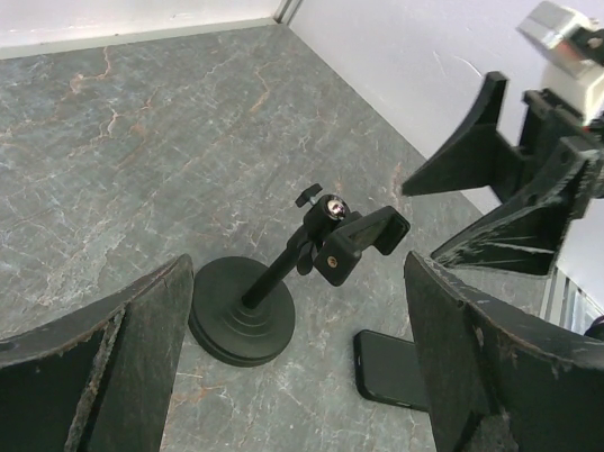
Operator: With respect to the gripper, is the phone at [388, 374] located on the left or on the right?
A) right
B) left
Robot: A)
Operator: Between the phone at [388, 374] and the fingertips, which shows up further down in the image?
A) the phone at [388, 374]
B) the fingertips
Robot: A)
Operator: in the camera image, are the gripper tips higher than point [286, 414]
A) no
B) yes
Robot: B)
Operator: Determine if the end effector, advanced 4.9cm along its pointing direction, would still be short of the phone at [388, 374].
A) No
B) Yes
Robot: B)
